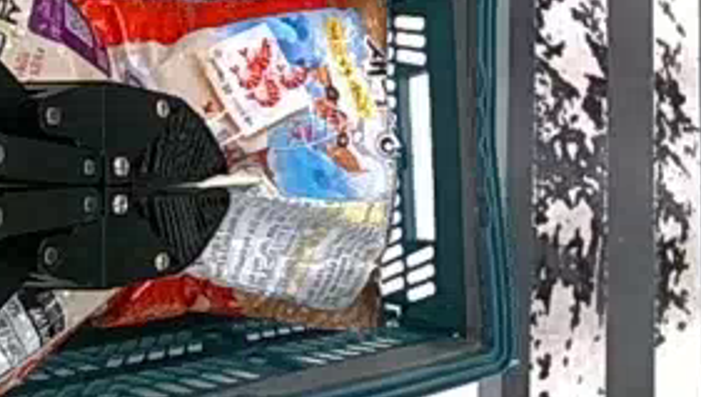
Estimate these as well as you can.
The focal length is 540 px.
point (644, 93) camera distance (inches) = 78
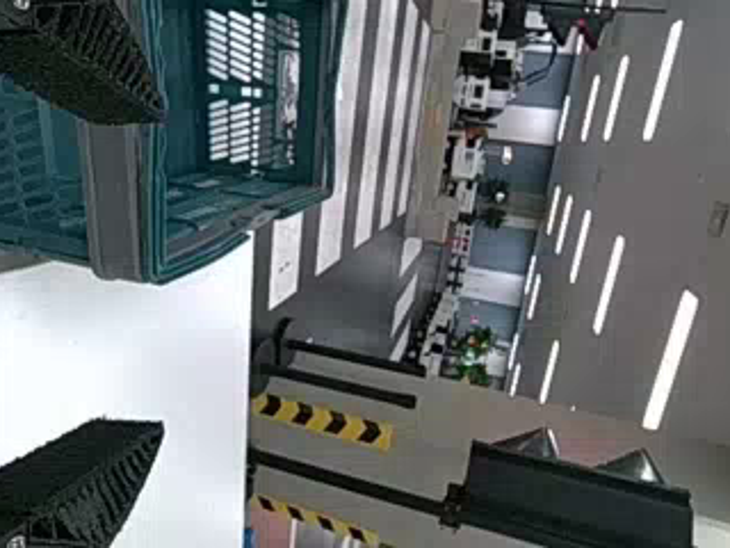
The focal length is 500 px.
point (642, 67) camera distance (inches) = 263
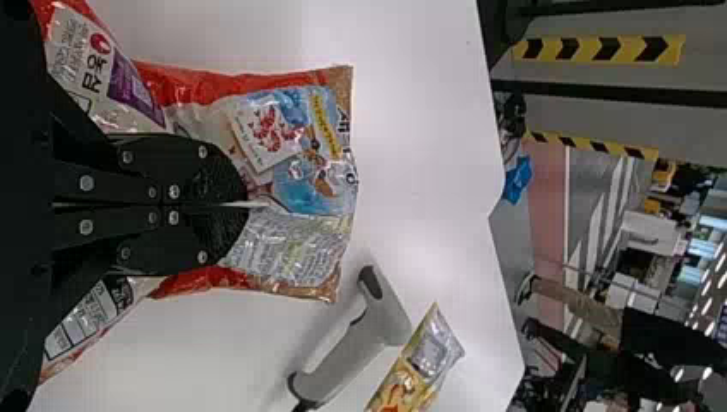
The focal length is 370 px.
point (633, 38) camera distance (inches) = 71
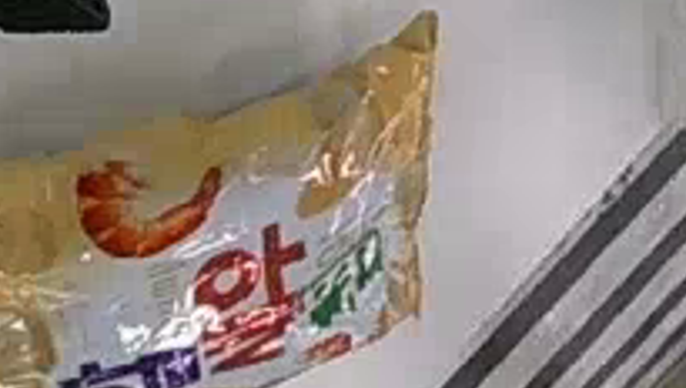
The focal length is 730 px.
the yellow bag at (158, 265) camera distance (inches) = 10
